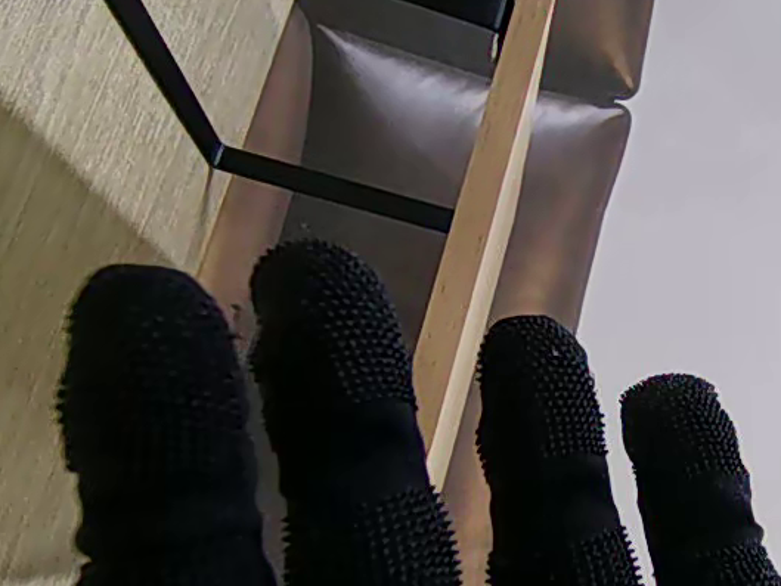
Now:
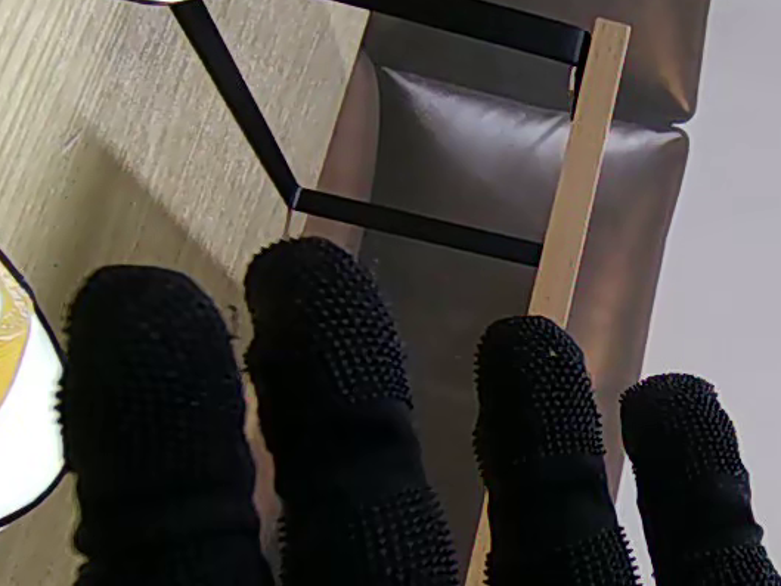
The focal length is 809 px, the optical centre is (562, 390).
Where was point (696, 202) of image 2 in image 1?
[634, 182]
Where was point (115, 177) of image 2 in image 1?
[4, 124]
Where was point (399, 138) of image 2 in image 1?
[332, 99]
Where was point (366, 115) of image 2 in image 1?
[298, 74]
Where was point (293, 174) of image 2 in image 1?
[215, 131]
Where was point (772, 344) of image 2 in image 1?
[704, 328]
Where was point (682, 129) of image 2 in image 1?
[624, 105]
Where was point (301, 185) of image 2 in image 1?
[225, 143]
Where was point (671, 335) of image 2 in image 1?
[603, 315]
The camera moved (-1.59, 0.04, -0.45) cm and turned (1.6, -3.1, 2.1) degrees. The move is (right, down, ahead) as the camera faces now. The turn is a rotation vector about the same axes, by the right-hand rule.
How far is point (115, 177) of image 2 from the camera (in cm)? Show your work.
Match in image 1: (4, 124)
Lens distortion: small
Without the rotation = (4, 124) rotated by (-1.6, 3.1, -2.1) degrees = (62, 176)
Parallax in x = 62 − 115 = -53 px
Pixels from centre = 62 − 562 = -500 px
Depth = (focal length × move right − pixels from centre × move ahead) / parallax = (809 × (-1.59) − (-500) × (-0.45)) / (-53) = (-1286.31 − 225) / (-53) = -1511.31 / (-53) = 28.5 cm
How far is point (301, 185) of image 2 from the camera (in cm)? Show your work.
Match in image 1: (225, 143)
Lens distortion: small
Without the rotation = (225, 143) rotated by (-1.6, 3.1, -2.1) degrees = (270, 184)
Parallax in x = 270 − 301 = -31 px
Pixels from centre = 270 − 562 = -292 px
Depth = (focal length × move right − pixels from centre × move ahead) / parallax = (809 × (-1.59) − (-292) × (-0.45)) / (-31) = (-1286.31 − 131.4) / (-31) = -1417.71 / (-31) = 45.7 cm
